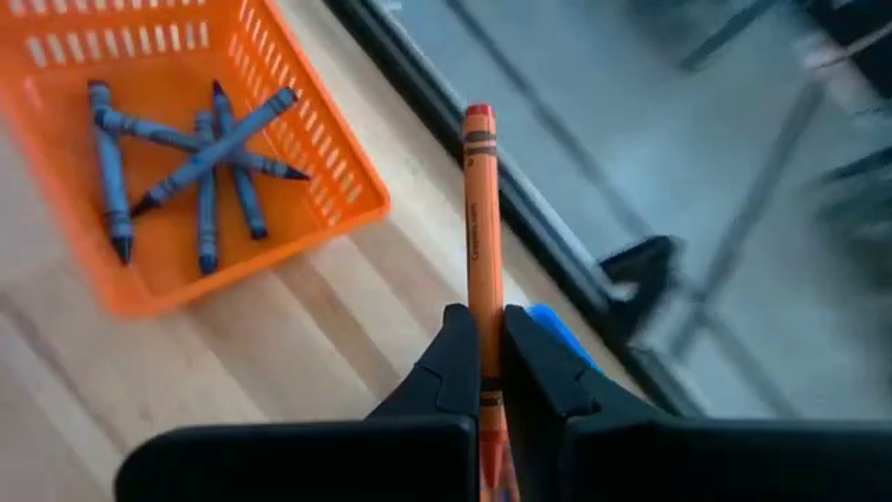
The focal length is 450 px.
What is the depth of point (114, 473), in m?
0.171
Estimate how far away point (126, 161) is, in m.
0.211
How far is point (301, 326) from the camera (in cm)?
22.4
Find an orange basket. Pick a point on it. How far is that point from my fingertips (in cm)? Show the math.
Where the fingertips would meet: pixel (500, 327), depth ≈ 10.9 cm
Orange basket: pixel (301, 209), depth ≈ 24.1 cm
Ahead = object depth − fingertip depth = 24.1 − 10.9 = 13.2 cm
Right of the fingertips ≈ -9.3 cm
Down from the fingertips ≈ -4.0 cm
Total distance = √(ahead² + right² + down²) = √(13.2² + (-9.3)² + (-4.0)²) = 16.6 cm
